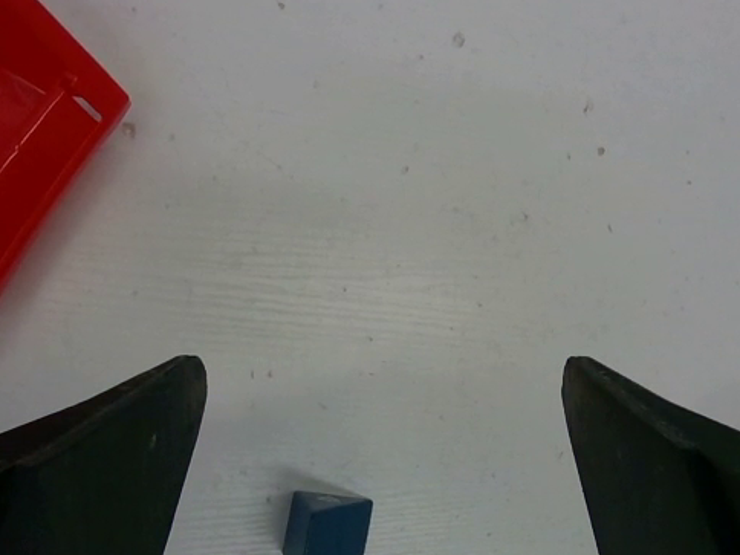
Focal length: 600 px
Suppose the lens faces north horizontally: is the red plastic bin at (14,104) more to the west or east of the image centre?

west

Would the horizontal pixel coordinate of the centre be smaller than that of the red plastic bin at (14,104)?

no

